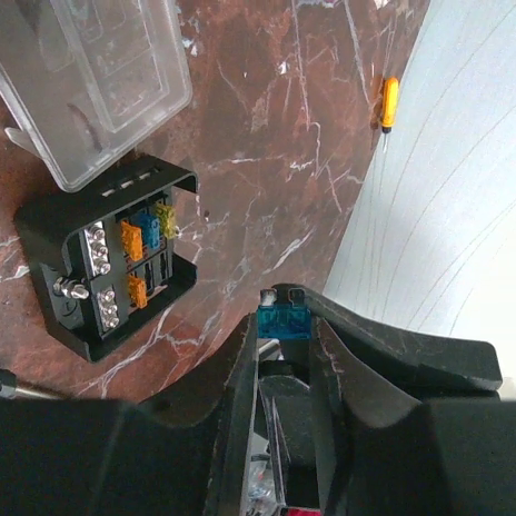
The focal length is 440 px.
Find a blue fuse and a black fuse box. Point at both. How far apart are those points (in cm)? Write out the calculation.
Blue fuse: pixel (280, 321), depth ≈ 15.1 cm
Black fuse box: pixel (108, 271), depth ≈ 21.9 cm
Gap across the image ≈ 9.0 cm
Depth gap = 21.9 - 15.1 = 6.8 cm
Distance = sqrt(gap across the image^2 + depth gap^2) = sqrt(9.0^2 + 6.8^2) = 11.3 cm
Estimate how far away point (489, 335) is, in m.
0.69
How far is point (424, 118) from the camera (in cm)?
67.7
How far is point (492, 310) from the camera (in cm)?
68.6
